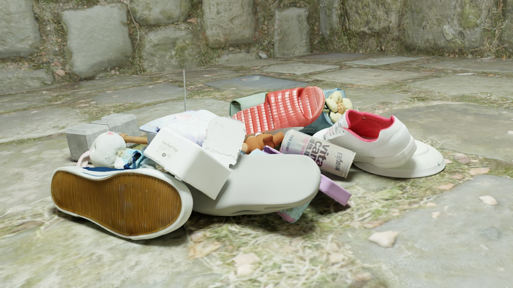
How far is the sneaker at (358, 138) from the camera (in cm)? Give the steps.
Edges: (314, 134), (416, 149)
True span across the view: about 20.5 cm
Apparent span = sqrt((416 - 314)^2 + (149 - 134)^2) = 103 px
Focal length: about 370 px
Depth = focal length * true span / apparent span = 370 * 20.5 / 103 = 73.6 cm
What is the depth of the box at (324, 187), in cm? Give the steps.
Edges: (250, 153), (346, 204)
True span across the view: about 19.2 cm
Apparent span = sqrt((346 - 250)^2 + (204 - 153)^2) = 109 px
Depth = focal length * true span / apparent span = 370 * 19.2 / 109 = 65.2 cm
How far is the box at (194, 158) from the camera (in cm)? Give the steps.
Edges: (157, 132), (230, 174)
True span across the view: about 13.0 cm
Apparent span = sqrt((230 - 157)^2 + (174 - 132)^2) = 84 px
Depth = focal length * true span / apparent span = 370 * 13.0 / 84 = 57.3 cm
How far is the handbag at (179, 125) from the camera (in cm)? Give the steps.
Edges: (140, 126), (206, 130)
True span across the view: about 13.1 cm
Apparent span = sqrt((206 - 140)^2 + (130 - 126)^2) = 66 px
Depth = focal length * true span / apparent span = 370 * 13.1 / 66 = 73.4 cm
